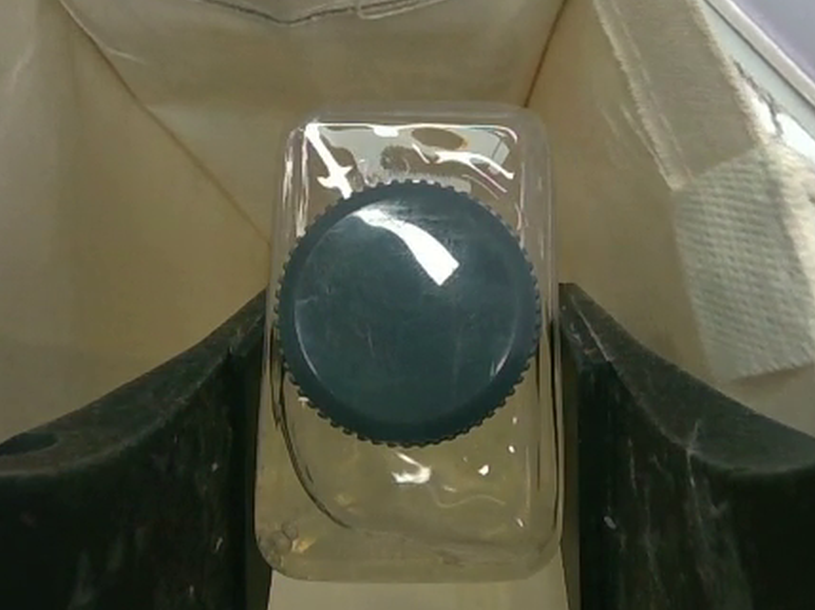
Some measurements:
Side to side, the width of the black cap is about 3.3 centimeters.
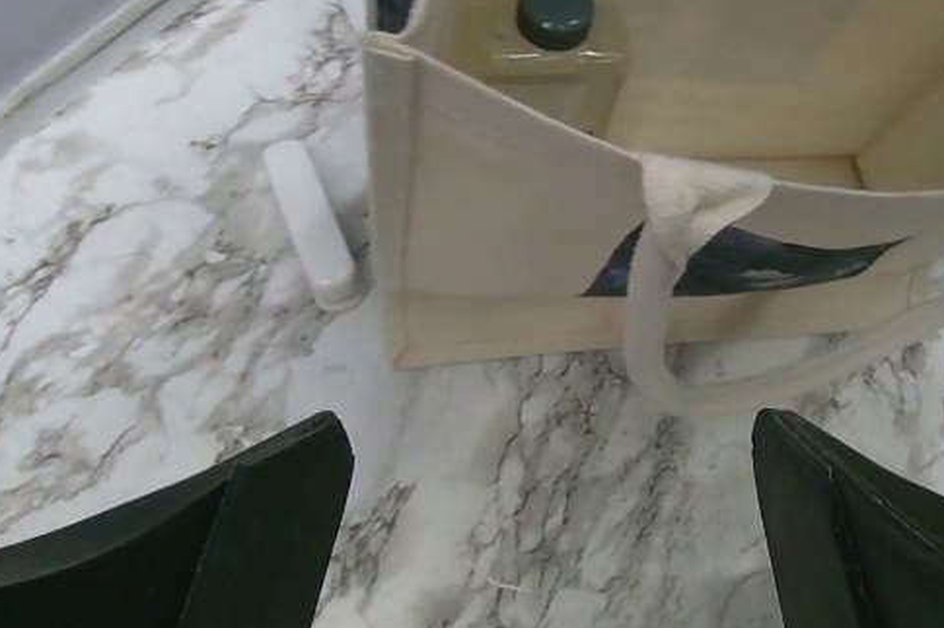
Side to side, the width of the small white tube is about 2.8 centimeters.
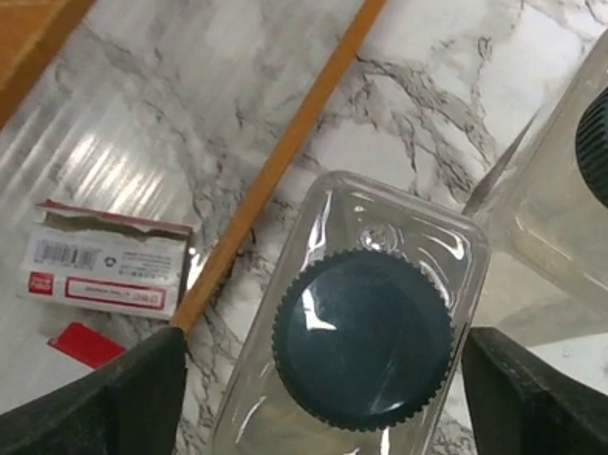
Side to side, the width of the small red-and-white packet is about 4.4 centimeters.
